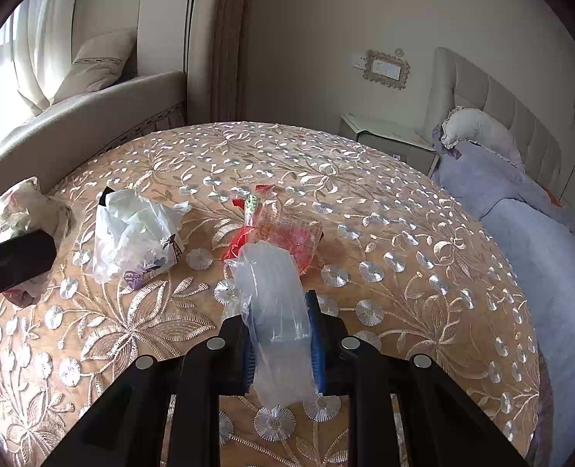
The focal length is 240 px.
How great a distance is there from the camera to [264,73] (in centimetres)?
107.0

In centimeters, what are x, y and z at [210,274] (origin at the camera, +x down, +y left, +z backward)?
(3.3, 6.3, -18.4)

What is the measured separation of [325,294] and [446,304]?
4.94 inches

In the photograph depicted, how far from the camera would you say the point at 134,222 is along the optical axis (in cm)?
15.2

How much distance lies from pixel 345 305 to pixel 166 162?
32.1cm

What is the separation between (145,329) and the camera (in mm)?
138

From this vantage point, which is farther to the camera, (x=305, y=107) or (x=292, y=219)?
(x=305, y=107)

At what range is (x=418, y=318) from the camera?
172 millimetres

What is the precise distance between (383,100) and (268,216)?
1369 mm

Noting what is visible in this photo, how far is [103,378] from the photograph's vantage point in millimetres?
101

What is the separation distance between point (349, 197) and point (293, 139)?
0.203 meters

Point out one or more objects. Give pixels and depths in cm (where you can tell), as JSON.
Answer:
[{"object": "clear plastic bag", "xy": [273, 297]}, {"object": "white crumpled bag", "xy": [134, 236], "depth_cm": 14.8}]

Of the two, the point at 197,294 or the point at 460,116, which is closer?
the point at 197,294

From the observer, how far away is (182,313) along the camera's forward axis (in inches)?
6.06

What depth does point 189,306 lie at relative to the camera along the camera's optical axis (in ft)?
0.521

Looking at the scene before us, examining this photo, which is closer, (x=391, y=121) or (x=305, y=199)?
(x=305, y=199)

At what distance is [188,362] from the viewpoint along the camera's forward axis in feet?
0.208

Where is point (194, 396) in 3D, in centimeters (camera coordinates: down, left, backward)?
(4.5, 2.6, -5.0)
